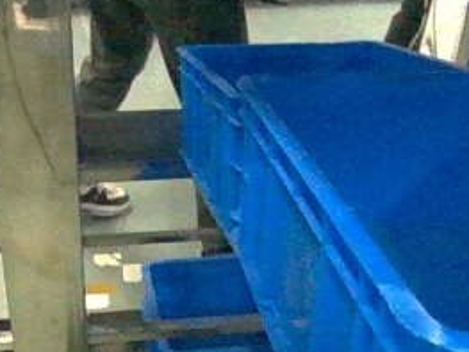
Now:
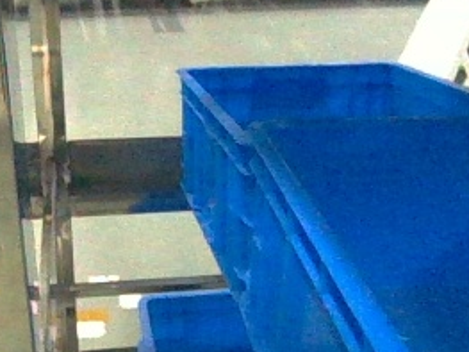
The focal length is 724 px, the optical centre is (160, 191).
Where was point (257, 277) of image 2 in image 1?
[246, 207]
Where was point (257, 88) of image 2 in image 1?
[250, 64]
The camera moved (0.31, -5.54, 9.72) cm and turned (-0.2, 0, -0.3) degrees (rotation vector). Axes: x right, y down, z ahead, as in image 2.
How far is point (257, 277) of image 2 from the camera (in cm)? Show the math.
Match in image 1: (246, 207)
Lens distortion: small
Corrected for the turn = (246, 207) rotated by (0.2, 0, 0.3) degrees = (246, 205)
Disparity in y = 205 - 277 = -72 px
Pixels from centre = 205 - 191 = 14 px
Depth = (focal length × move down - pixels from centre × move ahead) / disparity = (724 × (-5.54) - 14 × 9.72) / (-72) = (-4010.96 - 136.08) / (-72) = -4147.04 / (-72) = 57.6 cm
